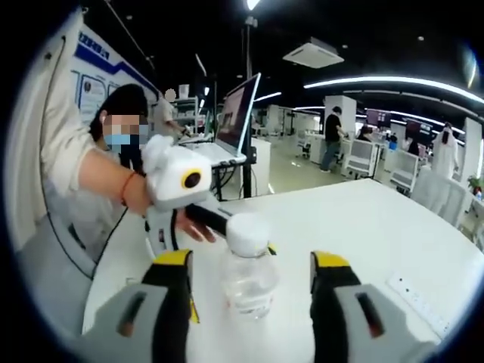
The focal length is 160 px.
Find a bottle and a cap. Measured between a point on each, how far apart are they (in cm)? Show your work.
Bottle: pixel (249, 272), depth ≈ 11.1 cm
Cap: pixel (247, 230), depth ≈ 10.6 cm
Difference in the image plane ≈ 3.8 cm
Depth difference = 11.1 - 10.6 = 0.5 cm
Distance = sqrt(difference in the image plane^2 + depth difference^2) = sqrt(3.8^2 + 0.5^2) = 3.8 cm
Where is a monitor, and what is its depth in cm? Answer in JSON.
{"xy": [234, 120], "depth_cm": 47.8}
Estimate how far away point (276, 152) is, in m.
4.962
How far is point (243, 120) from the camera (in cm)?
40.8
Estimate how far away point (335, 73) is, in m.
3.068
